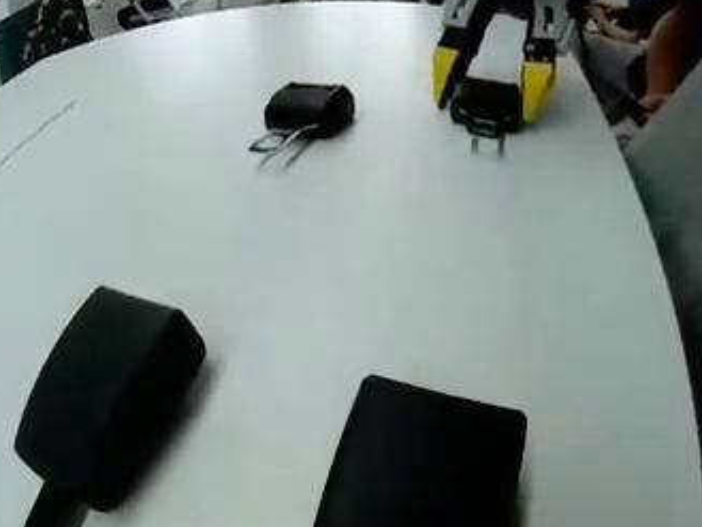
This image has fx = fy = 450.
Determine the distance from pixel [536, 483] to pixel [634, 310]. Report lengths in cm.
10.2
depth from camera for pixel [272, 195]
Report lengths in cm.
24.3
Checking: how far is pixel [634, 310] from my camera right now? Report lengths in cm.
17.9
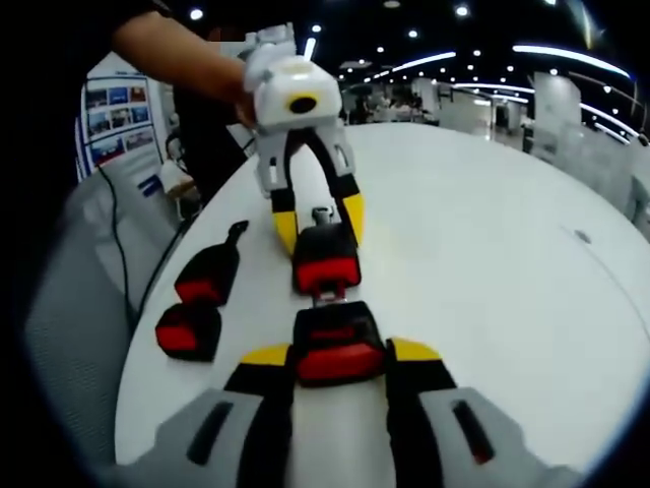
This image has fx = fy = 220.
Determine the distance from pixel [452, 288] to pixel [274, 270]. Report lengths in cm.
16.2
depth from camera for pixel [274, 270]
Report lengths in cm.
20.3
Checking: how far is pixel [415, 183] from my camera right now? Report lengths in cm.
34.0
